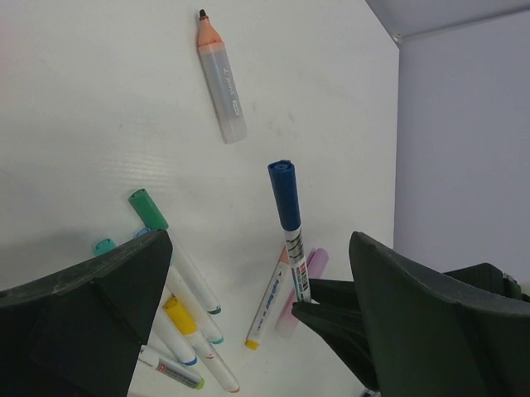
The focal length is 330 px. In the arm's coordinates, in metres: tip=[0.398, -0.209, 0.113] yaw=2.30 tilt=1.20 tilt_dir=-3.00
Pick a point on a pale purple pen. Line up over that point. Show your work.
Pale purple pen: pixel (315, 266)
Spot straight below the gripper: (130, 225)
Error right in the image ≈ 0.238 m
Error up in the image ≈ -0.065 m
Image right, in the arm's axes = (cos(yaw), sin(yaw)) = (cos(2.30), sin(2.30)) = (-0.666, 0.746)
Image up, in the arm's axes = (-sin(yaw), cos(yaw)) = (-0.746, -0.666)
Move = error right × image right + error up × image up = 0.238 × (-0.666, 0.746) + (-0.065) × (-0.746, -0.666) = (-0.110, 0.221) m
Goal = tip + move = (0.398, -0.209) + (-0.110, 0.221) = (0.288, 0.012) m
Distance to move = √((-0.110)² + 0.221²) = 0.247 m
Lined up before the move (within 0.02 m)? 0.247 ≥ 0.02, so no
